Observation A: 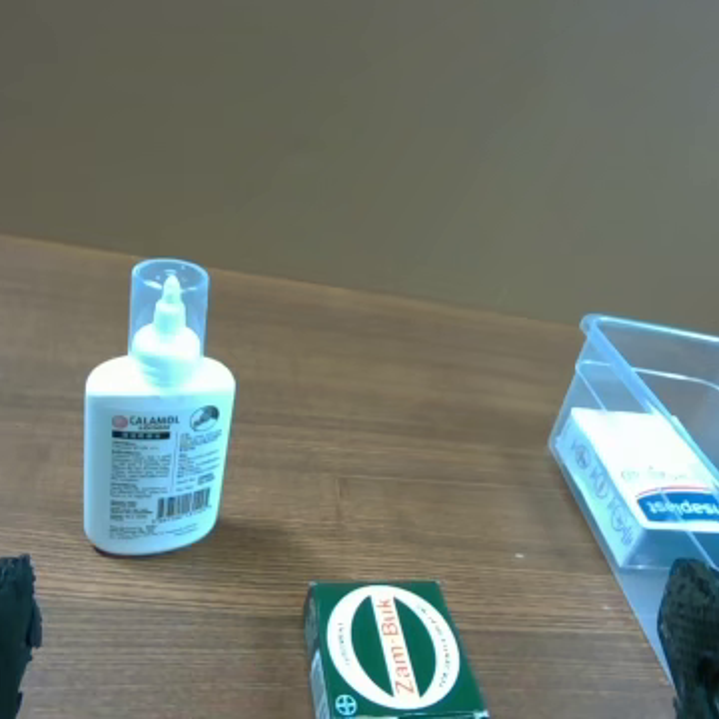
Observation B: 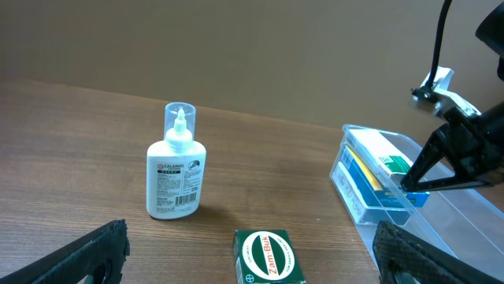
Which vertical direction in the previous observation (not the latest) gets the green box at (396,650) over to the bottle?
up

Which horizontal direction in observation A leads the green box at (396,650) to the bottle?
left

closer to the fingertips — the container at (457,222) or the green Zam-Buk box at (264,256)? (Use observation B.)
the green Zam-Buk box

